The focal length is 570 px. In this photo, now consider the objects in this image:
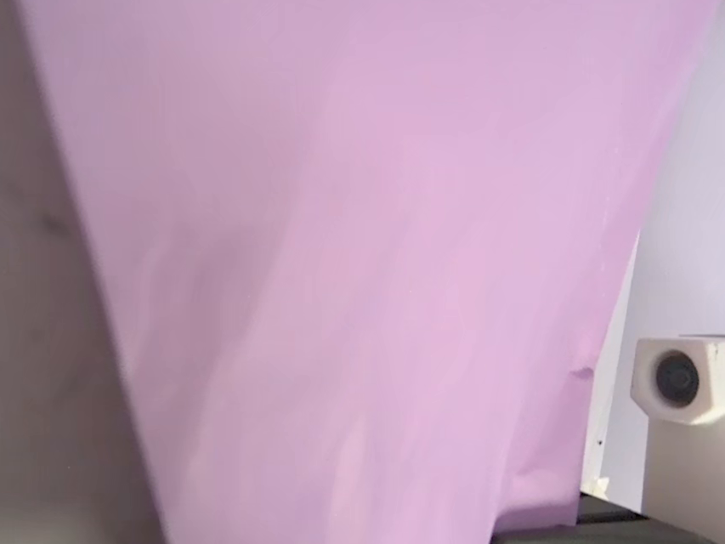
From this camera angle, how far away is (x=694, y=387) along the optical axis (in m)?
0.227

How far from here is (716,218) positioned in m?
0.622

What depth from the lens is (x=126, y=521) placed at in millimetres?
67

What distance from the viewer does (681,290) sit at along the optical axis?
2.079 feet

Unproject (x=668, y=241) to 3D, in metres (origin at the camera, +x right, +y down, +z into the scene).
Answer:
(0.314, -0.025, 0.640)

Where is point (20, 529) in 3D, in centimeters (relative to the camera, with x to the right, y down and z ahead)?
(-3.6, 2.5, 5.5)

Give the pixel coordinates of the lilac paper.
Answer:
(345, 281)

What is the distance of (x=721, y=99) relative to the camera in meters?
0.624

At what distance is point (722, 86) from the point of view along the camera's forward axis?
62.3 cm

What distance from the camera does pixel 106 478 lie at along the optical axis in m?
0.064

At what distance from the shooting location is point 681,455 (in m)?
0.235
